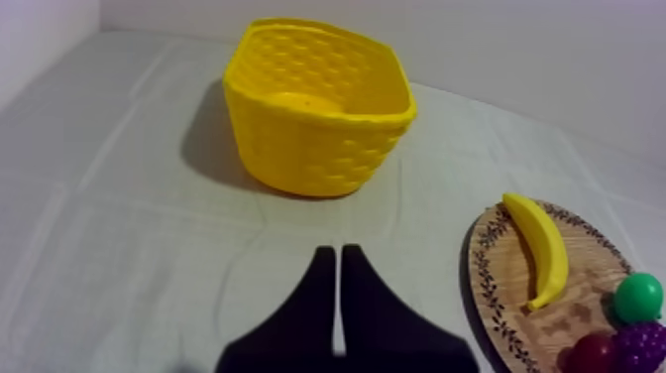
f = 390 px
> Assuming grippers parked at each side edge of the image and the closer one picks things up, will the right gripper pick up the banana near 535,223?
yes
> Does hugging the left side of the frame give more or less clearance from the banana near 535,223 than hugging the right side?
more
